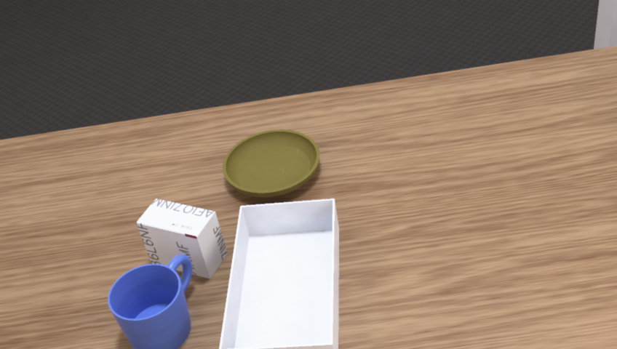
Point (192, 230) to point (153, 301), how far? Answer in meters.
0.085
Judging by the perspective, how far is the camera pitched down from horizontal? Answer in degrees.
40
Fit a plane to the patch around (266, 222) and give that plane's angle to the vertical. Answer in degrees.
0
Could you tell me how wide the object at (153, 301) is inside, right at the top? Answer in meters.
0.068
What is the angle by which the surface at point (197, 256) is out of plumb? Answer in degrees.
0
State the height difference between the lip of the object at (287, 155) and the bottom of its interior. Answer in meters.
0.015
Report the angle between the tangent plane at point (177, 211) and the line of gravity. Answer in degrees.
90
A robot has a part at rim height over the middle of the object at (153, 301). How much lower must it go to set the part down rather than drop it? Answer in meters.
0.055
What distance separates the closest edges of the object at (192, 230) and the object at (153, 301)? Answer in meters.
0.008
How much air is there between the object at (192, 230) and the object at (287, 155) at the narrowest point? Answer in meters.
0.080
